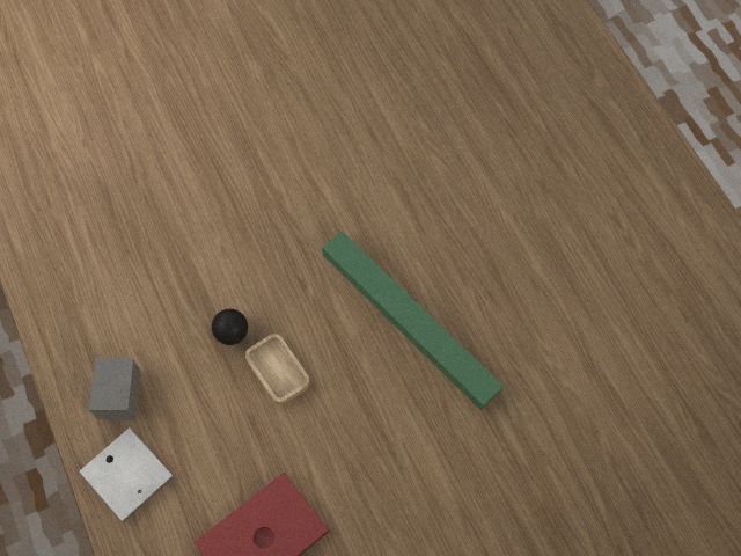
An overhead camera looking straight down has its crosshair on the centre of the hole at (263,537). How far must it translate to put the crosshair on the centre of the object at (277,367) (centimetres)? 17.9
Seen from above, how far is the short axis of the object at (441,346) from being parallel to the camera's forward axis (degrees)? 47
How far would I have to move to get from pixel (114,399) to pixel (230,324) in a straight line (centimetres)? 14.2
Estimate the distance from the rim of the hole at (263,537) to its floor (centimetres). 0.7
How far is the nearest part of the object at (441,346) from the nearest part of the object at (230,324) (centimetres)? 11.8
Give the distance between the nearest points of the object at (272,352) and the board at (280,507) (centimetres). 7.4
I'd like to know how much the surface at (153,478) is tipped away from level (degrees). 0
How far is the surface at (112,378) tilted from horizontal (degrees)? 0
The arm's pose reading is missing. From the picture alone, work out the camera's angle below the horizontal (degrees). 66
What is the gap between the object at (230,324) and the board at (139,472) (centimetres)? 12.9
